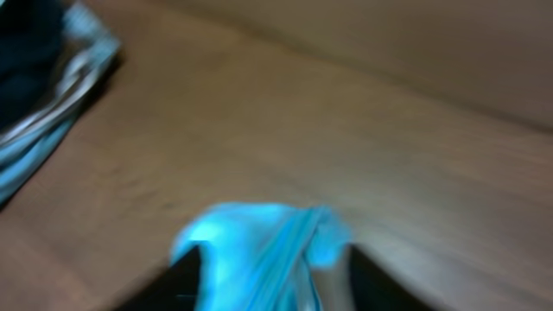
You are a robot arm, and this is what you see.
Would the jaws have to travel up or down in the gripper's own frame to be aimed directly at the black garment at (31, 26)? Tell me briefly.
Move up.
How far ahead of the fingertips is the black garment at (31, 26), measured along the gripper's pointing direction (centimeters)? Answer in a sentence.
The along-axis distance from the fingertips to the black garment at (31, 26) works out to 27.6 centimeters.
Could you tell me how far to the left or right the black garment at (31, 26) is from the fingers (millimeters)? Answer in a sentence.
With respect to the gripper tips, the lateral displacement of the black garment at (31, 26) is 279 millimeters to the left.
